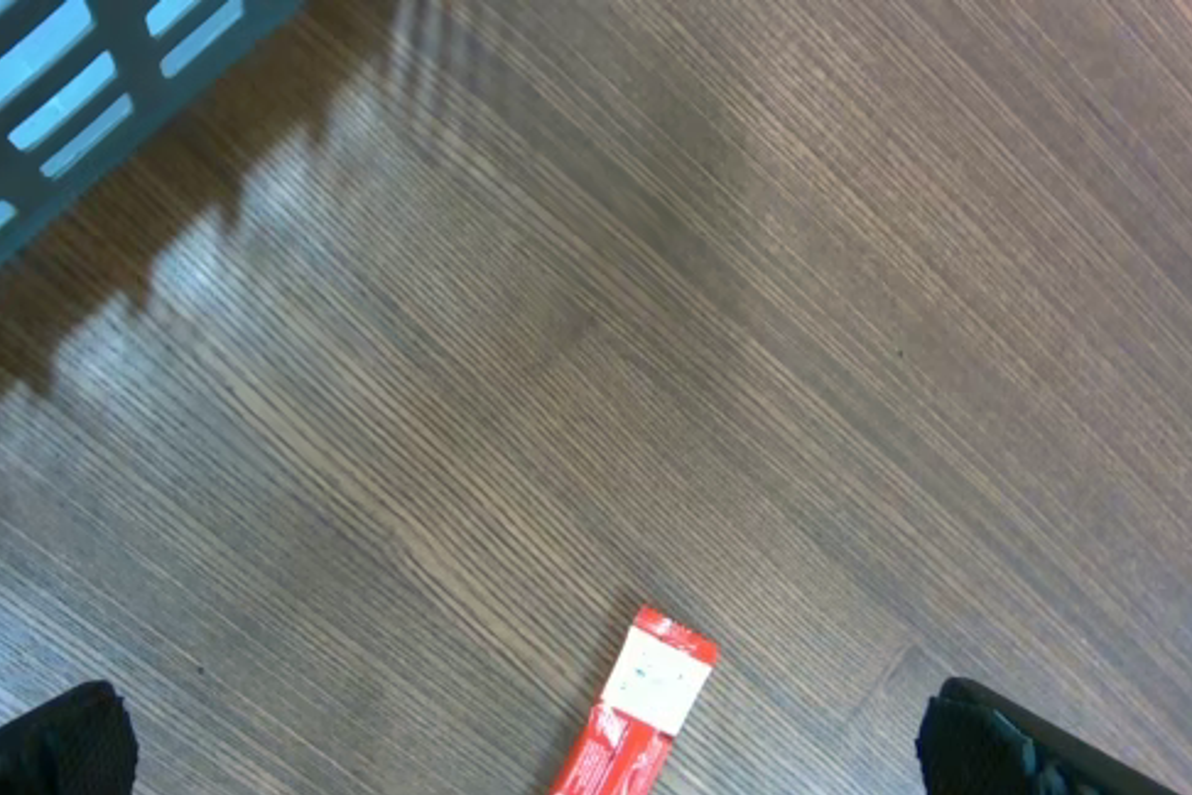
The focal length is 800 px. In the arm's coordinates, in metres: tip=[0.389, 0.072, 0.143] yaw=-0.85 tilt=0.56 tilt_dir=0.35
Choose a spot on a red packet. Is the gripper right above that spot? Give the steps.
Red packet: at (663, 666)
Going straight down, the gripper lands at: (416, 581)
Gap right in the image ≈ 0.079 m
Gap up in the image ≈ -0.027 m
Image right, in the arm's axes = (cos(yaw), sin(yaw)) = (cos(-0.85), sin(-0.85)) = (0.660, -0.751)
Image up, in the arm's axes = (-sin(yaw), cos(yaw)) = (0.751, 0.660)
Move = gap right * image right + gap up * image up = 0.079 * (0.660, -0.751) + (-0.027) * (0.751, 0.660) = (0.032, -0.077) m
Target = tip + move = (0.389, 0.072) + (0.032, -0.077) = (0.421, -0.005) m
Distance to move = sqrt(0.032^2 + (-0.077)^2) = 0.083 m
Lined up (within 0.02 m)? 0.083 >= 0.02, so no
